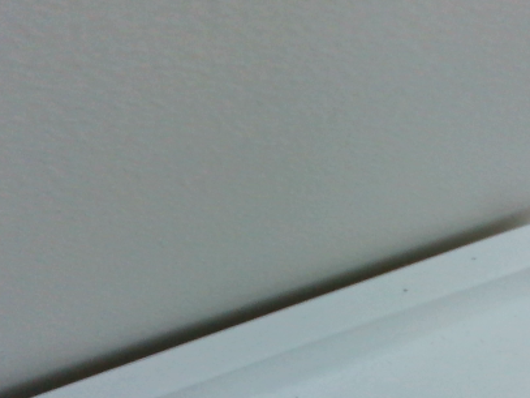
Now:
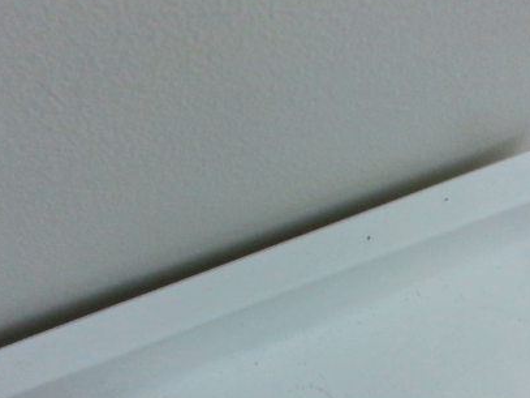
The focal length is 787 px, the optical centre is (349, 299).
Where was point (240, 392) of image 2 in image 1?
out of view
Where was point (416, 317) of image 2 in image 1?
[440, 359]
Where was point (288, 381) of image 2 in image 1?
out of view
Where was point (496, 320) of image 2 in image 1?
[513, 364]
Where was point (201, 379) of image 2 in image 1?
out of view
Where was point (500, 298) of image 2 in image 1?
[516, 344]
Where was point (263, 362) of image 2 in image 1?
[303, 395]
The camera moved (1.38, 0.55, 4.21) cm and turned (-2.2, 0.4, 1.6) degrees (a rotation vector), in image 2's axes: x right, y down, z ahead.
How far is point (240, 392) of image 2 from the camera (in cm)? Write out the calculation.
Match in image 1: out of view, so can't triangulate
Depth ≈ 35.1 cm
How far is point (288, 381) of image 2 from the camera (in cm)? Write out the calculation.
Match in image 1: out of view, so can't triangulate
Depth ≈ 35.2 cm
